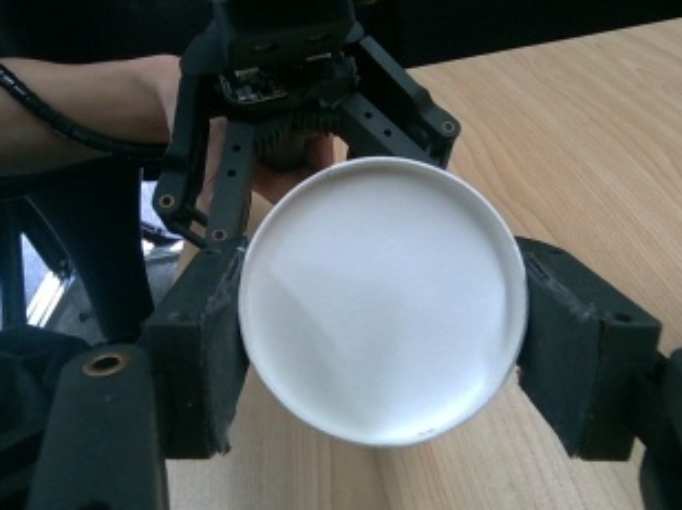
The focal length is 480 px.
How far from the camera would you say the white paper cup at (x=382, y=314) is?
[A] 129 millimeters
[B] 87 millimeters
[B]
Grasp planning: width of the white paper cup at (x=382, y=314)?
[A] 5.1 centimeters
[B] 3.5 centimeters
[A]
